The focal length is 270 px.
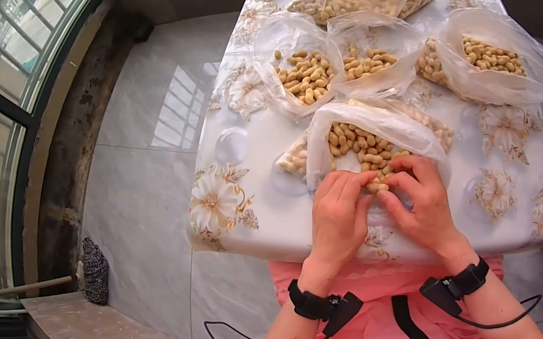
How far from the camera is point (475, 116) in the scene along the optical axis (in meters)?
0.35

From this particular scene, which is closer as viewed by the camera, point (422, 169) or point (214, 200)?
point (422, 169)

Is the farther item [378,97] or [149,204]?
[149,204]

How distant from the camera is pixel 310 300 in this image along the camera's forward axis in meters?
0.33

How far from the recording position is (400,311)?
43.0 centimetres

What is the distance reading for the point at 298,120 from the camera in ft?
1.35

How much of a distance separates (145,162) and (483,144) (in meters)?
1.25

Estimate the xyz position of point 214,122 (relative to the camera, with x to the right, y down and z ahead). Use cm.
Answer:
(-10.3, -8.1, 47.2)

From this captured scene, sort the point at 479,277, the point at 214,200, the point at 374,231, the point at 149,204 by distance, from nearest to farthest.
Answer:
the point at 479,277, the point at 374,231, the point at 214,200, the point at 149,204

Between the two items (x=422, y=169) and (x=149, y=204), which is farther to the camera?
(x=149, y=204)

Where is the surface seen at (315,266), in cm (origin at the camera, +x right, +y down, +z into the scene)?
(5.2, 12.8, 33.9)

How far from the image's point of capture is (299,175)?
402 millimetres

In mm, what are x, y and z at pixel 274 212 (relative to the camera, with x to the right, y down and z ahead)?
(3, 64, 404)

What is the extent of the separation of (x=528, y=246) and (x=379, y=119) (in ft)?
1.12

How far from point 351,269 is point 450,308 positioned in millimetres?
187

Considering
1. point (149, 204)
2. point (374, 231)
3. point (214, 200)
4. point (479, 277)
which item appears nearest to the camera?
point (479, 277)

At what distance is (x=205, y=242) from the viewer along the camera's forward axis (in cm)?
43.9

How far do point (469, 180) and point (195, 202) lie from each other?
0.44 metres

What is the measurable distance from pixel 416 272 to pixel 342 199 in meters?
0.25

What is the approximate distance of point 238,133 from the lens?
0.45m

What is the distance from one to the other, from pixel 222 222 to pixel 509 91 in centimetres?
48.7

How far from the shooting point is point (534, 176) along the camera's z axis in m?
0.29

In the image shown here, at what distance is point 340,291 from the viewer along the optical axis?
0.44 meters
